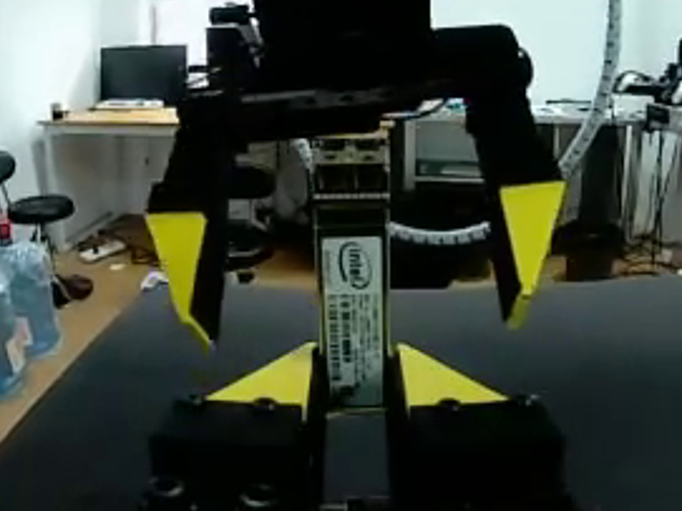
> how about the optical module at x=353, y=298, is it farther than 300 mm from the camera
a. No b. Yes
a
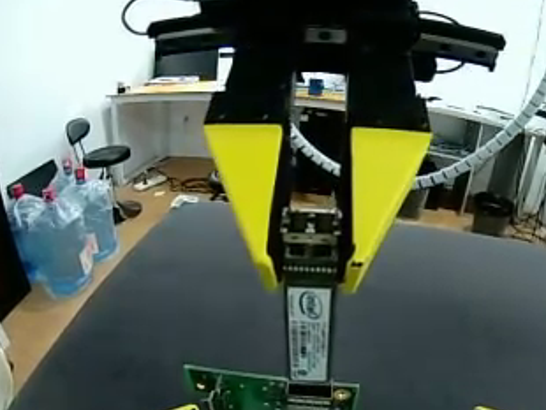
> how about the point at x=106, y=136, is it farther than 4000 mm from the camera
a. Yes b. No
b
